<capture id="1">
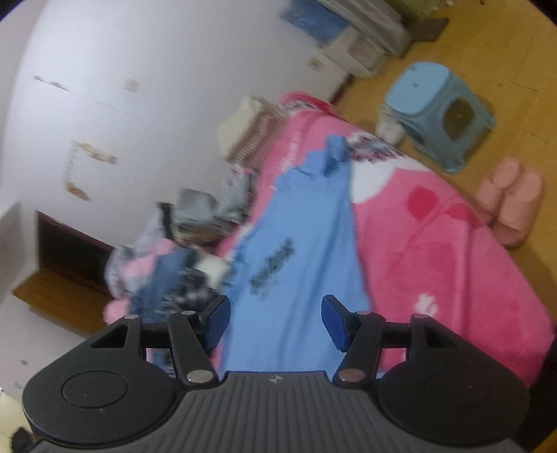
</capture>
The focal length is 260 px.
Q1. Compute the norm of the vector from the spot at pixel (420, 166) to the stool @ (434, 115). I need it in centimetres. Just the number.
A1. 47.2

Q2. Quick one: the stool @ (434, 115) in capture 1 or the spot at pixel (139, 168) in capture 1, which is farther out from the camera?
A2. spot at pixel (139, 168) in capture 1

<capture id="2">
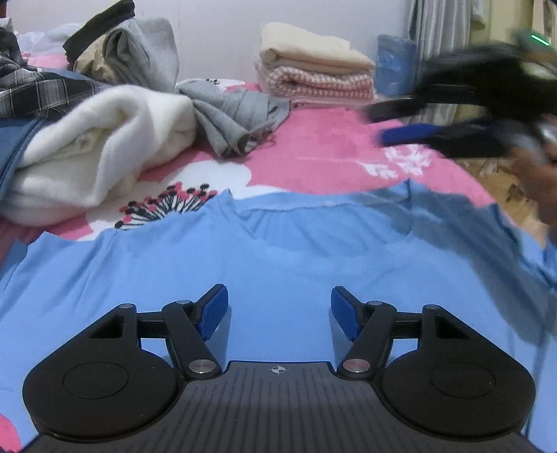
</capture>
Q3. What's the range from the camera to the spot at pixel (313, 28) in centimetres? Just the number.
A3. 103.3

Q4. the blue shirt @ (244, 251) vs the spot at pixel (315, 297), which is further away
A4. blue shirt @ (244, 251)

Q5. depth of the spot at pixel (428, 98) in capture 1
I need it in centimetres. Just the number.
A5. 59.7

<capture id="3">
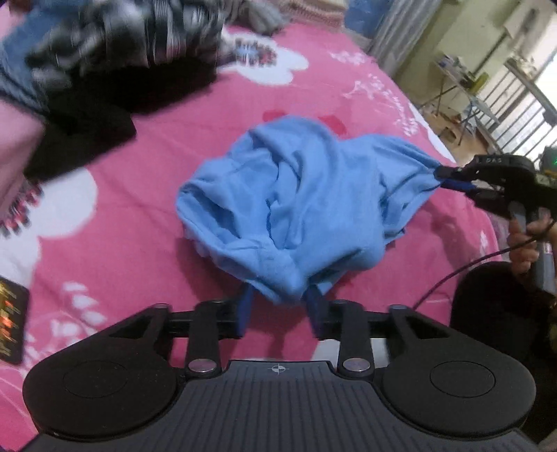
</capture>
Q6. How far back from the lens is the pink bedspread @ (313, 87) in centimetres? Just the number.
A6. 40.7

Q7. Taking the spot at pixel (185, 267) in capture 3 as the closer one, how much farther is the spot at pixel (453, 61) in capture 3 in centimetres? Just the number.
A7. 111.4

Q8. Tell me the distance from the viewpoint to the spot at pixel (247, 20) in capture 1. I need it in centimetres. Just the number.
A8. 118.4

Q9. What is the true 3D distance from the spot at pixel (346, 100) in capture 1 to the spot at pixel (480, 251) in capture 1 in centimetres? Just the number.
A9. 165.6

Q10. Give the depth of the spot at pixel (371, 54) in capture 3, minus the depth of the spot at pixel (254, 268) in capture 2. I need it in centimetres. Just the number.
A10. 121.7

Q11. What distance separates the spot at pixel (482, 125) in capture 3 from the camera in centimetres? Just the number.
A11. 204.8

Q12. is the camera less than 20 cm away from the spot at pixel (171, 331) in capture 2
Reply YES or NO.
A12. YES.

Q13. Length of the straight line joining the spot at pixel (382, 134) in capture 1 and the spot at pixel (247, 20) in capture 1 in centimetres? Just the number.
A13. 110.0

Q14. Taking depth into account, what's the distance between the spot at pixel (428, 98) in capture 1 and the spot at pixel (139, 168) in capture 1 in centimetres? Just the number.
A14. 181.8

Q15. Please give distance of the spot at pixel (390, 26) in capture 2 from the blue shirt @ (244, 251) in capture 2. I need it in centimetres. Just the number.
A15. 160.2

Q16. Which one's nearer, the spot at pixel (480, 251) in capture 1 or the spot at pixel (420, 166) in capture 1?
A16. spot at pixel (480, 251) in capture 1

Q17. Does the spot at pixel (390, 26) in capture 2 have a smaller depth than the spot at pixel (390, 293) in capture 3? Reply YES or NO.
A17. NO.

